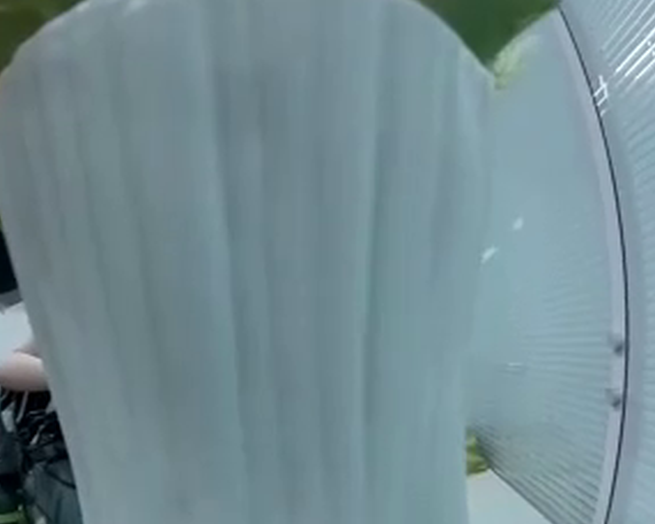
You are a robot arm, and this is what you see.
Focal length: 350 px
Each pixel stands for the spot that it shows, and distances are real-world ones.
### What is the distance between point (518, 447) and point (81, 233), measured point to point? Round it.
approx 43 inches

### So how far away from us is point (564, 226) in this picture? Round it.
About 30 inches.

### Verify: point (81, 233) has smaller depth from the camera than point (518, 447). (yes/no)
Yes

